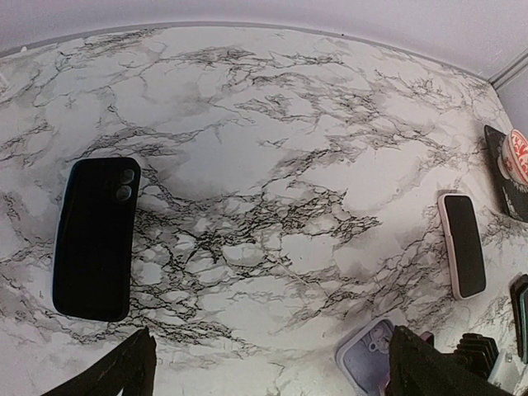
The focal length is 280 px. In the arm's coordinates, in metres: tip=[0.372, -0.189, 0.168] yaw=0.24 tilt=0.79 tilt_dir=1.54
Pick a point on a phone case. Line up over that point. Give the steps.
Phone case: pixel (369, 363)
Spot straight below the gripper: (228, 316)
Offset right in the picture ≈ 0.148 m
Offset up in the picture ≈ -0.064 m
Picture right, in the arm's axes = (cos(yaw), sin(yaw)) = (cos(0.24), sin(0.24)) = (0.971, 0.238)
Picture up, in the arm's axes = (-sin(yaw), cos(yaw)) = (-0.238, 0.971)
Move = offset right × picture right + offset up × picture up = 0.148 × (0.971, 0.238) + (-0.064) × (-0.238, 0.971) = (0.159, -0.027) m
Target = tip + move = (0.372, -0.189) + (0.159, -0.027) = (0.531, -0.216) m
Length of the move = √(0.159² + (-0.027)²) = 0.161 m
Lined up before moving (within 0.02 m)? 0.161 ≥ 0.02, so no
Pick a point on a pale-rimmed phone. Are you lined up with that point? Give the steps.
Pale-rimmed phone: pixel (462, 256)
Spot straight below the gripper: (228, 316)
Offset right in the picture ≈ 0.307 m
Offset up in the picture ≈ 0.047 m
Picture right, in the arm's axes = (cos(yaw), sin(yaw)) = (cos(0.24), sin(0.24)) = (0.971, 0.238)
Picture up, in the arm's axes = (-sin(yaw), cos(yaw)) = (-0.238, 0.971)
Move = offset right × picture right + offset up × picture up = 0.307 × (0.971, 0.238) + 0.047 × (-0.238, 0.971) = (0.287, 0.119) m
Target = tip + move = (0.372, -0.189) + (0.287, 0.119) = (0.659, -0.070) m
Length of the move = √(0.287² + 0.119²) = 0.311 m
Lined up (within 0.02 m)? 0.311 ≥ 0.02, so no
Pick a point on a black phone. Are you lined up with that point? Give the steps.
Black phone: pixel (95, 239)
Spot straight below the gripper: (228, 316)
Offset right in the picture ≈ -0.125 m
Offset up in the picture ≈ 0.060 m
Picture right, in the arm's axes = (cos(yaw), sin(yaw)) = (cos(0.24), sin(0.24)) = (0.971, 0.238)
Picture up, in the arm's axes = (-sin(yaw), cos(yaw)) = (-0.238, 0.971)
Move = offset right × picture right + offset up × picture up = -0.125 × (0.971, 0.238) + 0.060 × (-0.238, 0.971) = (-0.136, 0.029) m
Target = tip + move = (0.372, -0.189) + (-0.136, 0.029) = (0.236, -0.160) m
Length of the move = √((-0.136)² + 0.029²) = 0.139 m
Lined up (within 0.02 m)? 0.139 ≥ 0.02, so no
